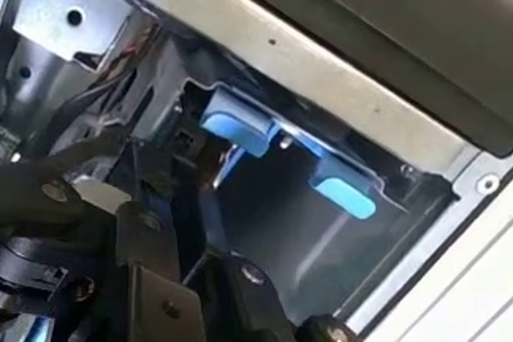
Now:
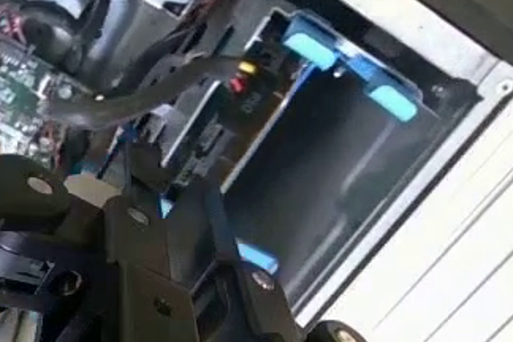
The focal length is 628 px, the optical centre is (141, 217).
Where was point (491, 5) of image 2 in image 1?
[469, 83]
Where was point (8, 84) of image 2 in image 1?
out of view
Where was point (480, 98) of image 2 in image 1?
[456, 197]
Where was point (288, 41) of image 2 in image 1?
[207, 123]
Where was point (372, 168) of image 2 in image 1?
[329, 259]
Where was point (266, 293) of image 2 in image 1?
on the gripper
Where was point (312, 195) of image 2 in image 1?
hidden
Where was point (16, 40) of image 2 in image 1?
out of view
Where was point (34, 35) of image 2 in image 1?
out of view
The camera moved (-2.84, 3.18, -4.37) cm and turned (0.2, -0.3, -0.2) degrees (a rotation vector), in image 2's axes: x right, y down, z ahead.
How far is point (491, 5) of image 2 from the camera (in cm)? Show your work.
Match in image 1: (469, 83)
Lens distortion: small
Corrected for the turn = (469, 83) rotated by (-0.2, 0.3, 0.2) degrees = (473, 86)
Disparity in y = 86 - 5 = 81 px
Pixels from centre = 86 - 217 = -131 px
Depth = (focal length * move down - pixels from centre * move ahead) / disparity = (628 * 3.18 - (-131) * (-4.37)) / 81 = (1997.04 - 572.47) / 81 = 1424.57 / 81 = 17.6 cm
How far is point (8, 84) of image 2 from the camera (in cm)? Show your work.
Match in image 1: out of view, so can't triangulate
Estimated depth ~ 33.3 cm
